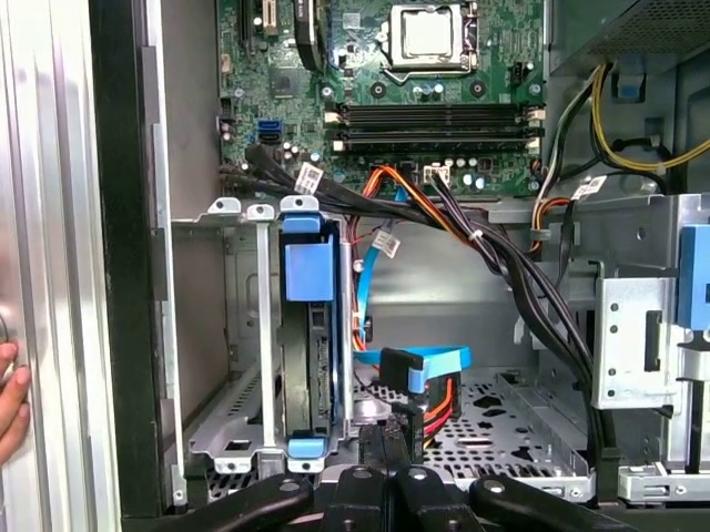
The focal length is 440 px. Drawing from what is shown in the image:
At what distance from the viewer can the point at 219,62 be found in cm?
32.9

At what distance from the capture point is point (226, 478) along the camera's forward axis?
8.17 inches

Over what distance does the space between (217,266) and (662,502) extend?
0.301 m

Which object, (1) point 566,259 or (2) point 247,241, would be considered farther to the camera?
(2) point 247,241

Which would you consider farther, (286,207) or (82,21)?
(82,21)

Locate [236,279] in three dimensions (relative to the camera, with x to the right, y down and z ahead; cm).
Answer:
(-9.6, 0.7, 35.6)

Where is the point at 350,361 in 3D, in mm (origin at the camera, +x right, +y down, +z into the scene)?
(-3, 45, 216)

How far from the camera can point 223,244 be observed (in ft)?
1.159

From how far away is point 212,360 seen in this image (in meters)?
0.304

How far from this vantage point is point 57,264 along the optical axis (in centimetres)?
36.3

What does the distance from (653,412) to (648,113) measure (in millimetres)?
246

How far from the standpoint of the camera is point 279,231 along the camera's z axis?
0.205 m

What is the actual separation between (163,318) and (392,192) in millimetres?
198

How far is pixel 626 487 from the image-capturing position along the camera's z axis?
0.197 m

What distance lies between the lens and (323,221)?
0.203 meters

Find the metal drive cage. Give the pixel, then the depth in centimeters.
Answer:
[233,420], 24.6 centimeters

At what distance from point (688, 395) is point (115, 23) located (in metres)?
0.297

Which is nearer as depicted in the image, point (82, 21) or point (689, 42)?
point (689, 42)
